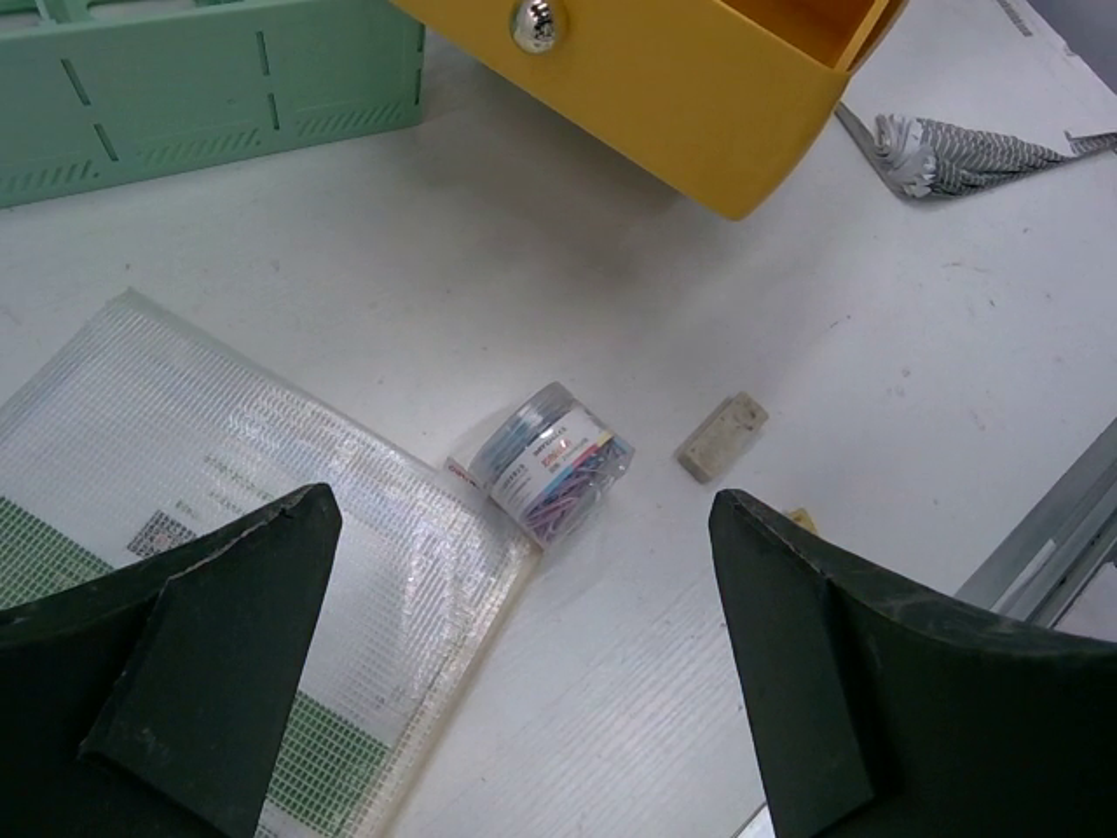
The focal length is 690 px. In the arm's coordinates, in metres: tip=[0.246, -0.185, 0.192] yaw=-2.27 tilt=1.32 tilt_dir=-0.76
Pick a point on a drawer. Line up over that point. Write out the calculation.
Drawer: pixel (711, 91)
Where the gripper would land: (446, 622)
Offset right in the picture ≈ 0.074 m
Offset up in the picture ≈ 0.176 m
Picture right, in the arm's axes = (cos(yaw), sin(yaw)) = (cos(-2.27), sin(-2.27)) = (-0.644, -0.765)
Picture up, in the arm's axes = (-sin(yaw), cos(yaw)) = (0.765, -0.644)
Move = offset right × picture right + offset up × picture up = 0.074 × (-0.644, -0.765) + 0.176 × (0.765, -0.644) = (0.087, -0.170) m
New position = tip + move = (0.246, -0.185) + (0.087, -0.170) = (0.333, -0.355) m
Distance to move = √(0.087² + (-0.170)²) = 0.191 m
Lined up to begin with (within 0.02 m)? 0.191 ≥ 0.02, so no
